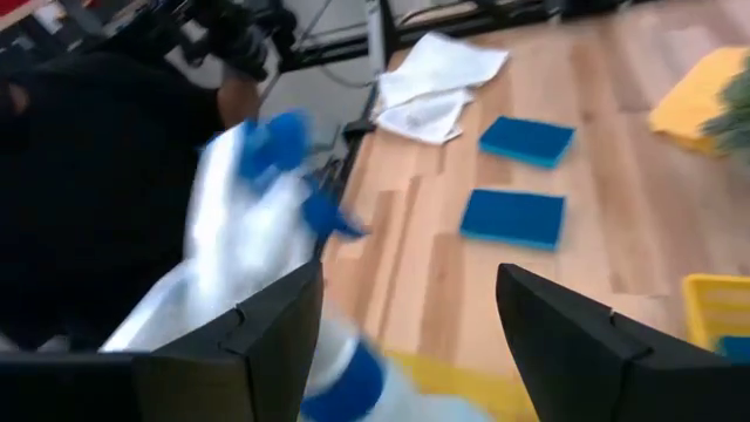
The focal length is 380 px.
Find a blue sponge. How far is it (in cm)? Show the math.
Location: (511, 217)
Opposite edges: (465, 210), (561, 224)
Size in pixels = √((561 − 465)² + (224 − 210)²) = 97 px
Actual size ≈ 10.4 cm
Depth = focal length × actual size ÷ size in pixels = 380 × 10.4 ÷ 97 = 40.7 cm
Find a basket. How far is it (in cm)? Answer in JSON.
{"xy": [717, 293], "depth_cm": 28.6}
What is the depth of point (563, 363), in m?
0.074
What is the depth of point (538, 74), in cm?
60.4
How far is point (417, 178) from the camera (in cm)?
53.2
